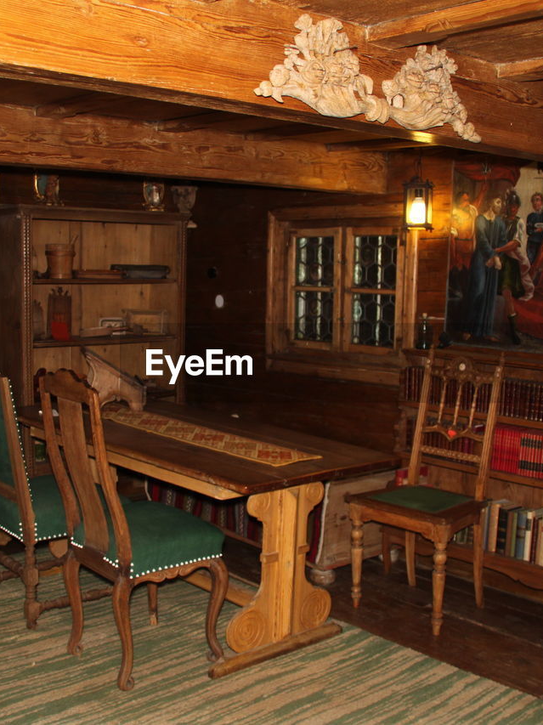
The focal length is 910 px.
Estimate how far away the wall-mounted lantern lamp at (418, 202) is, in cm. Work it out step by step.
Edge pixels: (419, 176), (417, 228)
Actual span ≈ 27.4 cm
Span in the image = √((419 - 417)² + (228 - 176)²) = 52 px
Distance = focal length × actual span / span in the image = 910 × 27.4 / 52 = 479.5 cm
